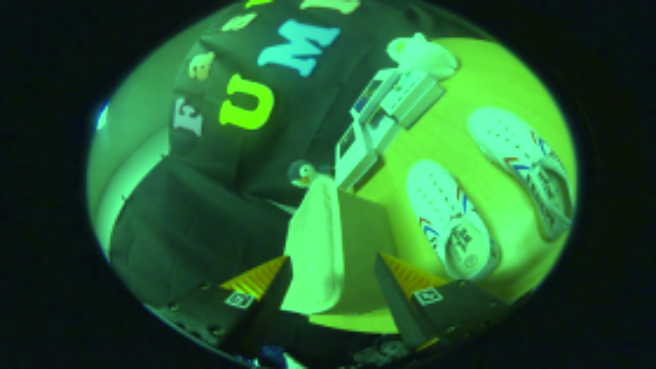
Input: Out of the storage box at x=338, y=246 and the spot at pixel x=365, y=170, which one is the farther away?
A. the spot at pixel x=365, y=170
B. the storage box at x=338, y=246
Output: A
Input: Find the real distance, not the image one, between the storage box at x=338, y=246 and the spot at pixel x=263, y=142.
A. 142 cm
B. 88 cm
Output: B
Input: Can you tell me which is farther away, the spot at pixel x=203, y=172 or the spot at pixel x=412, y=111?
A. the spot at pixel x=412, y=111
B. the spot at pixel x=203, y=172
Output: B
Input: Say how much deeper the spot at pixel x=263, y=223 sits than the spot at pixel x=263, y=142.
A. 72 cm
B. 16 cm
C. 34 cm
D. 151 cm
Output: B
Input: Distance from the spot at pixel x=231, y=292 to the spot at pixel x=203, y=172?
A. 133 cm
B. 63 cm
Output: A
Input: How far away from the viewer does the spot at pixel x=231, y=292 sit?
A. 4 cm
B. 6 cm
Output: B
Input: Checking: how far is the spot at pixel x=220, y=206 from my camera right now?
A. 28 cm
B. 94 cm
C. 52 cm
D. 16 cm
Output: B
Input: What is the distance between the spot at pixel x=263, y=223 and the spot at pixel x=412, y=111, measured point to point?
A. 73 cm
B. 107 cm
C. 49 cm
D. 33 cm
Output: B
